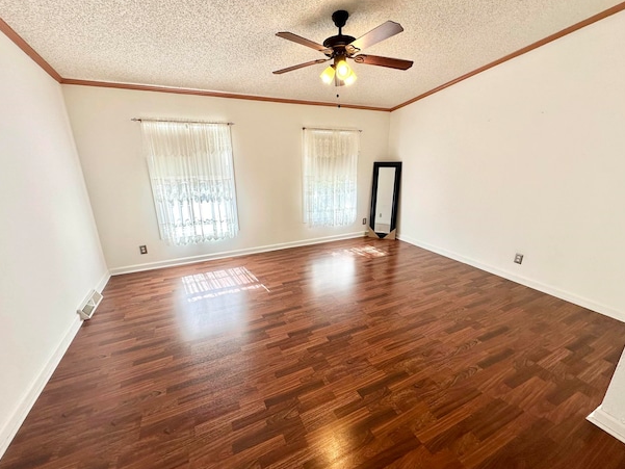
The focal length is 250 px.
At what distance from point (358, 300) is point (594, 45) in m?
3.00

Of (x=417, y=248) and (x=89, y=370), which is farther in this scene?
(x=417, y=248)

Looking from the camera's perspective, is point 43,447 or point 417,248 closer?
point 43,447

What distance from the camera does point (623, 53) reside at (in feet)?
6.55

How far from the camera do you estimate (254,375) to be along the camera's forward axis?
1.68 m

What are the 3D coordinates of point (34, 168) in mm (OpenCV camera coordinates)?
(-2158, -507, 2001)

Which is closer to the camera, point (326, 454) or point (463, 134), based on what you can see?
point (326, 454)

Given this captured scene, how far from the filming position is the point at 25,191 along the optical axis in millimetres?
1819

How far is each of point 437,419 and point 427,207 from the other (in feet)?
10.7

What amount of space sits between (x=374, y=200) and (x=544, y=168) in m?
2.48

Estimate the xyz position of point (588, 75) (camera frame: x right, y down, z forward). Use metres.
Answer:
(2.40, -1.38, 2.20)

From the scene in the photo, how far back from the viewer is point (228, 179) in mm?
3651

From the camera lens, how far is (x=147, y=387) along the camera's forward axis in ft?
5.27

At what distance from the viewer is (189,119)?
3341mm

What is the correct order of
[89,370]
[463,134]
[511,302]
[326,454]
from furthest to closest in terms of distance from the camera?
1. [463,134]
2. [511,302]
3. [89,370]
4. [326,454]

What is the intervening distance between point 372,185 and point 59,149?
4.25 m

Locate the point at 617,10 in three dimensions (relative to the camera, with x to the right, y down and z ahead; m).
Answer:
(2.39, -1.75, 1.98)

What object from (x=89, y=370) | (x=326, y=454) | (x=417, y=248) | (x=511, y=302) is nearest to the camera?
(x=326, y=454)

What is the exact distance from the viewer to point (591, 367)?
1674 mm

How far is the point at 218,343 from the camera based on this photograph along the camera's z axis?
200 centimetres

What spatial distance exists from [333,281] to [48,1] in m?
3.13

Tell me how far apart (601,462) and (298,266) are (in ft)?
9.48

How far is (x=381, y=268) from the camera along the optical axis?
11.1 ft
